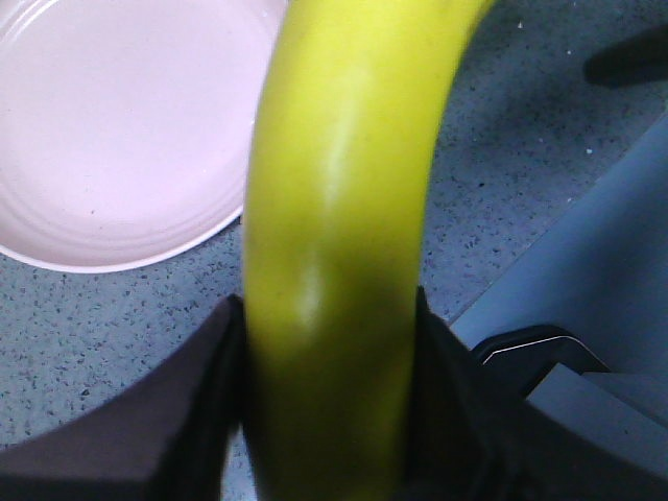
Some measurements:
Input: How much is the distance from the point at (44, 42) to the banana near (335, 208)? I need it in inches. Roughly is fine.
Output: ~11 inches.
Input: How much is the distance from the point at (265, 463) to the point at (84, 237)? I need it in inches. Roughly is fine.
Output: ~8 inches.
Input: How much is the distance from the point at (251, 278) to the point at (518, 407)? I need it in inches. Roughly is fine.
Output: ~2 inches.
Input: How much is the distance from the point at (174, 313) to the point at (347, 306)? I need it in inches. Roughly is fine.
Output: ~7 inches.
